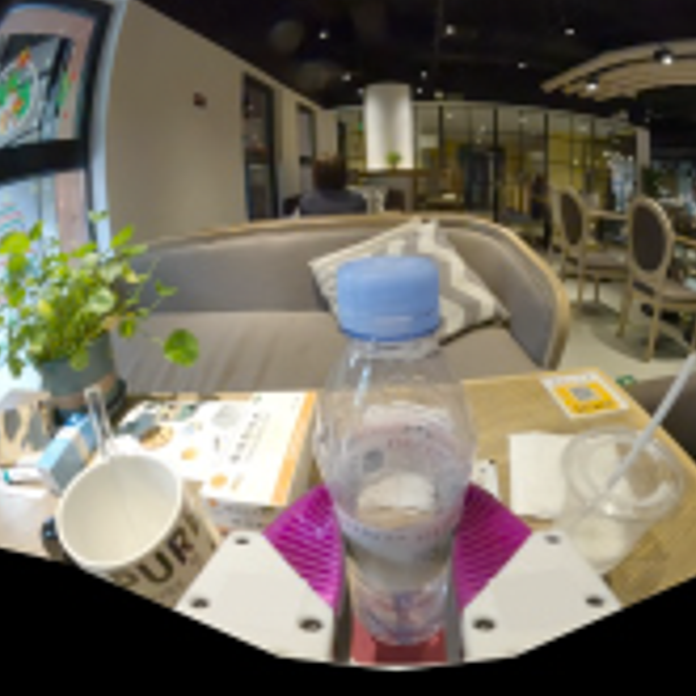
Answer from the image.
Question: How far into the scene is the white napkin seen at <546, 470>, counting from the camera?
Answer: 0.309 m

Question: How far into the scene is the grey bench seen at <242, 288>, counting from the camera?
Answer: 1.412 m

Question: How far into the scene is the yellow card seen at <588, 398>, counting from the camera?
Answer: 0.405 m

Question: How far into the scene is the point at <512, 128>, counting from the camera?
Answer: 4.860 m

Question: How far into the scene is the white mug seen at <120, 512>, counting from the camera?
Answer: 0.166 m

